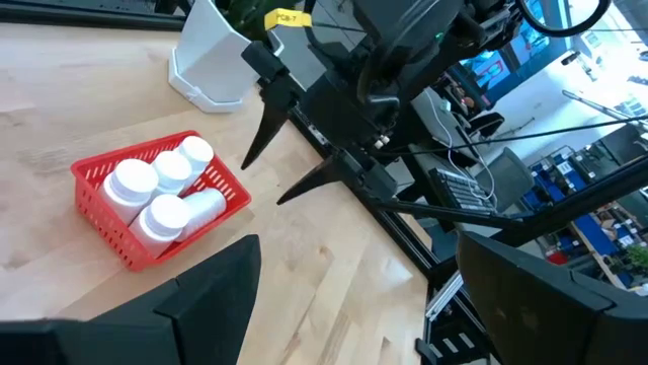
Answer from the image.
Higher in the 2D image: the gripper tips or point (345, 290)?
In the 2D image, the gripper tips appear higher than point (345, 290).
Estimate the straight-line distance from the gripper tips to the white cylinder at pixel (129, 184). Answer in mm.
The white cylinder at pixel (129, 184) is 256 millimeters away.
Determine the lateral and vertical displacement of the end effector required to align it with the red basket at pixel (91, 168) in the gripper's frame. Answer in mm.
To center the red basket at pixel (91, 168) on the tool axis, the gripper moves 222 millimeters left and 30 millimeters down.
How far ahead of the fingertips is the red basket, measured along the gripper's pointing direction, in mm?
Looks like 182 millimeters.
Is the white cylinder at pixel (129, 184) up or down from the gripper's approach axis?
In the gripper frame, pointing straight at the white cylinder at pixel (129, 184) requires the gripper to move down.
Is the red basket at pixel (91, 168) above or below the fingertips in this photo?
The red basket at pixel (91, 168) appears above the fingertips in the photo.
